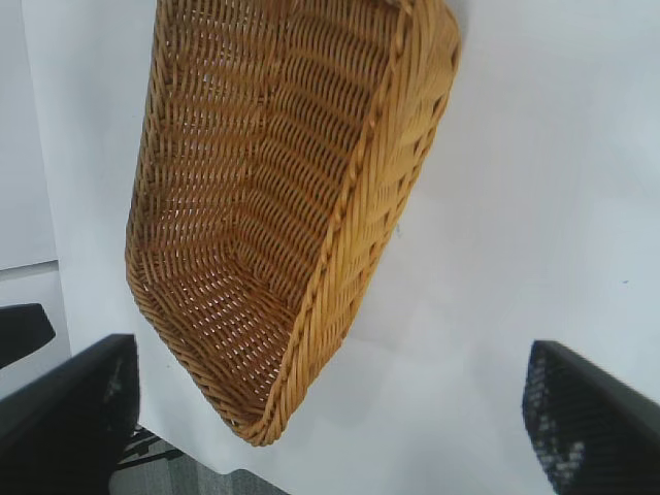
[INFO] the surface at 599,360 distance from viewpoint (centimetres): 25.4
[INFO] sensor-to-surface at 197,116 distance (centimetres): 35.6
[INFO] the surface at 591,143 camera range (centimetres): 24.5
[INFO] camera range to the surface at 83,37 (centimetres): 56.2
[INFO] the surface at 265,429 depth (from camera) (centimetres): 28.0
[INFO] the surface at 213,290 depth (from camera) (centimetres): 38.9
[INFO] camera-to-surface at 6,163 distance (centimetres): 66.6
